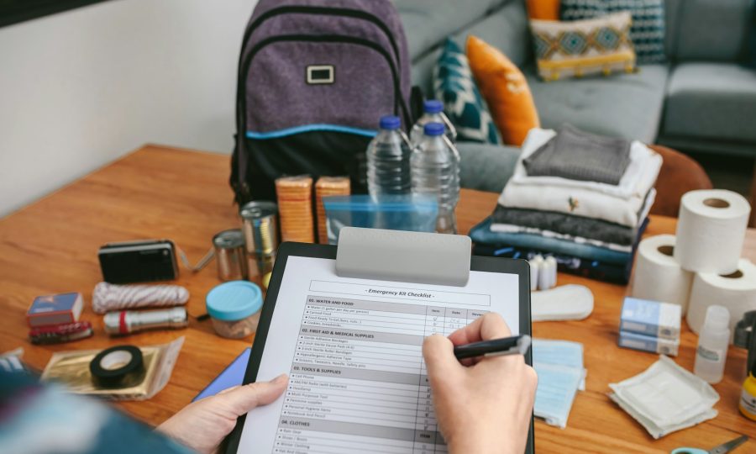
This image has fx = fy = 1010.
- the patterned cushion at x=583, y=46 tip-to-tip length: 42 cm.
- measured distance the orange cushion at x=503, y=91 to the patterned cushion at x=583, y=46: 103 cm.
- the teal cushion at x=462, y=97 distance to camera: 334 cm.
